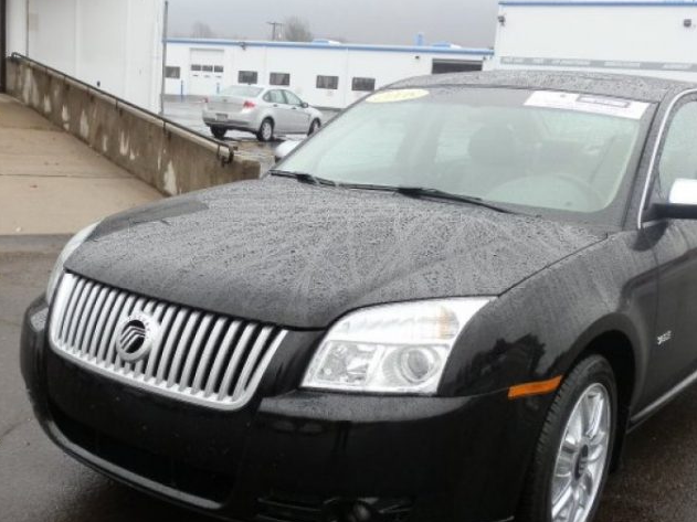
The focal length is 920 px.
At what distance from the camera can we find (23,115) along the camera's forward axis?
16764 mm

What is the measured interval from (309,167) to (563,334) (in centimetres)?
183

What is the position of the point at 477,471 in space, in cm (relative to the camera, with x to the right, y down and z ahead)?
(38, 62, 270)

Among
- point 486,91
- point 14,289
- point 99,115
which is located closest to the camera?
point 486,91

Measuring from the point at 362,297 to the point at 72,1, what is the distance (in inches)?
762

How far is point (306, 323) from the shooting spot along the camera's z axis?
2.65 metres

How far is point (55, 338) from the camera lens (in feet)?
10.2

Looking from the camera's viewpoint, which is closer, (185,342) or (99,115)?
(185,342)

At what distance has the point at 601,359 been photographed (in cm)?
318

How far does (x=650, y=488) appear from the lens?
4.01 metres

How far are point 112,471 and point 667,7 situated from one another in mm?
47745

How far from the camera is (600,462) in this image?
3.38 m

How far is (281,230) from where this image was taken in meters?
3.25

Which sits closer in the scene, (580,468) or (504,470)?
(504,470)

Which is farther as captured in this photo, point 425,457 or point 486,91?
point 486,91

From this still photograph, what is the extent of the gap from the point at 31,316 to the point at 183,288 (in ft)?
2.76

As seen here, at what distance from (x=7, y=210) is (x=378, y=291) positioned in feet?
24.1

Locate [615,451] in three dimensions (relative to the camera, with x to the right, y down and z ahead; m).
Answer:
(1.01, 0.72, 3.52)

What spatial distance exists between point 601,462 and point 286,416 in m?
1.41

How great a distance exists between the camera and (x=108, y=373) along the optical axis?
2861mm

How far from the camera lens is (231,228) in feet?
10.8

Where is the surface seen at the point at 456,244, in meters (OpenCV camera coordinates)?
(0.36, -0.06, 3.13)

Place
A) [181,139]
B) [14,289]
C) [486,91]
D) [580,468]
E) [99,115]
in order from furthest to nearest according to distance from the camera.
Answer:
[99,115], [181,139], [14,289], [486,91], [580,468]
